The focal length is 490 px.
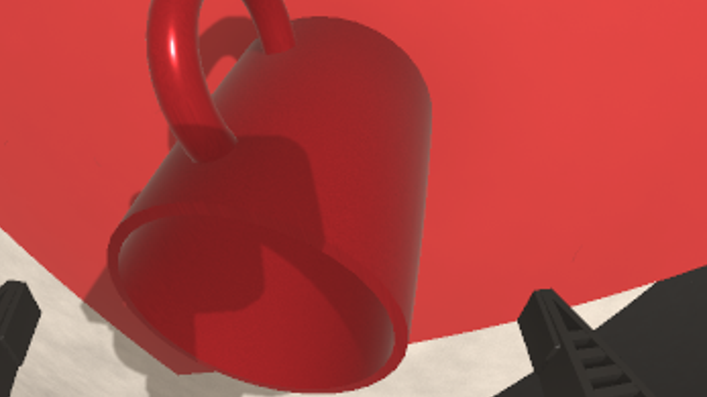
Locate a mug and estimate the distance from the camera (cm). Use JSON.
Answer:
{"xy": [288, 174], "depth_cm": 9.0}

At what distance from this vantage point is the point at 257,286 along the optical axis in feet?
0.493

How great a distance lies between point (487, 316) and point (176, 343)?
0.157 metres

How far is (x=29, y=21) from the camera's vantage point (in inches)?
6.21

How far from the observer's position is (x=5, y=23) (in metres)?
0.159

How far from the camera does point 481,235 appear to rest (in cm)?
19.5

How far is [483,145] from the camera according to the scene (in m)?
0.167

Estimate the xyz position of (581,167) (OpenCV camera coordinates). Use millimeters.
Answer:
(83, -11, 165)

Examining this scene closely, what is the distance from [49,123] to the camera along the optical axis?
0.194m

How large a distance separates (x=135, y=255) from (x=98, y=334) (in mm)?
288

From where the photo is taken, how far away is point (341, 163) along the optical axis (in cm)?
9.7

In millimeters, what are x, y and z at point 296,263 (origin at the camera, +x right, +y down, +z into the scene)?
(-19, 22, 160)

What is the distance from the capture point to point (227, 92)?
0.385 feet

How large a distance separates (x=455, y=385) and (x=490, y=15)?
0.734ft
